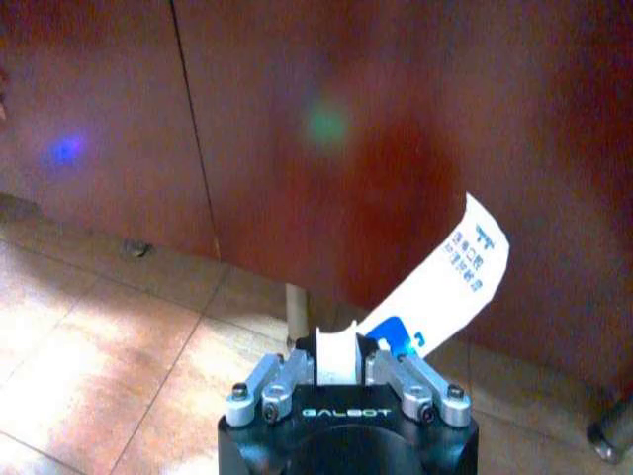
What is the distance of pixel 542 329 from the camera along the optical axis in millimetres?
437

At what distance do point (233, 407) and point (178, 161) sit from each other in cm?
44.7

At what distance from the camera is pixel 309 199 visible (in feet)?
1.49

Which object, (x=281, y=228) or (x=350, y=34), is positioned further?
(x=281, y=228)

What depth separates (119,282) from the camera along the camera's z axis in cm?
82.3

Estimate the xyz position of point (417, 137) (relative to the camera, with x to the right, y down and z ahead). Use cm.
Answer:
(11.2, -9.3, 36.5)

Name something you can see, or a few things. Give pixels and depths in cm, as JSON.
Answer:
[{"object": "tiled floor", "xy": [109, 346], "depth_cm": 71.2}, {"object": "packet", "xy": [440, 285], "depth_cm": 22.0}]

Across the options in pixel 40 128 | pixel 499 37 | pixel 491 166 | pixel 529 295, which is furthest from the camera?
pixel 40 128

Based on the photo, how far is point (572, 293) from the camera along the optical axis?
0.40 metres

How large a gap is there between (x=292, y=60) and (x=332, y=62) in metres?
0.05

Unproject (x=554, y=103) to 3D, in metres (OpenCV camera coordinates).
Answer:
(0.228, -0.104, 0.308)

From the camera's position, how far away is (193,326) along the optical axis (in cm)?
75.1

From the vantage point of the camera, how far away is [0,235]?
36.09 inches

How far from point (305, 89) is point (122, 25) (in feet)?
0.82

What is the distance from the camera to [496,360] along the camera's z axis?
687mm

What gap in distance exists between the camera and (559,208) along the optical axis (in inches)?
13.90

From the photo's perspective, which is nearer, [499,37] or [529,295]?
[499,37]

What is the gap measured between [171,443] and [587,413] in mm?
799
